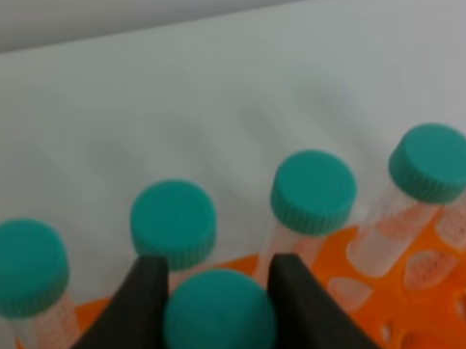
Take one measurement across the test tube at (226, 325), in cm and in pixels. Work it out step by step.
Physical span ~ 2.0 cm
Endpoints: (163, 325), (276, 325)
Apparent span = 276 - 163 = 113 px
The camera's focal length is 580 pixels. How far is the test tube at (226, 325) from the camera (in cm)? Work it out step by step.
Depth = focal length * physical span / apparent span = 580 * 2.0 / 113 = 10.3 cm
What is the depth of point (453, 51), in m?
0.363
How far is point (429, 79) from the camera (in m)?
0.347
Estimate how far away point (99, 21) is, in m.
0.362
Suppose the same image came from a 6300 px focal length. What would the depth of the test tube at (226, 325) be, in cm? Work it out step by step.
Depth = focal length * physical span / apparent span = 6300 * 2.0 / 113 = 111.5 cm
